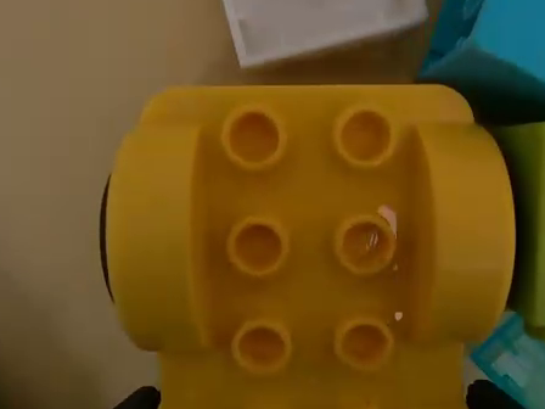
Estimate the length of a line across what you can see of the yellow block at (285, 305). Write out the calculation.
True span: about 5.4 cm
Edge pixels: (114, 305), (504, 305)
Span in the image = 504 - 114 = 390 px
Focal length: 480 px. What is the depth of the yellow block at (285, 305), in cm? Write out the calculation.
Distance from the camera = focal length * true span / span in the image = 480 * 5.4 / 390 = 6.6 cm
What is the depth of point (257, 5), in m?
0.08
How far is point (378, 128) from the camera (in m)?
0.07
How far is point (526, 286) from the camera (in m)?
0.07
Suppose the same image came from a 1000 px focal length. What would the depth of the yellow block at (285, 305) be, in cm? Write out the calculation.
Distance from the camera = focal length * true span / span in the image = 1000 * 5.4 / 390 = 13.8 cm
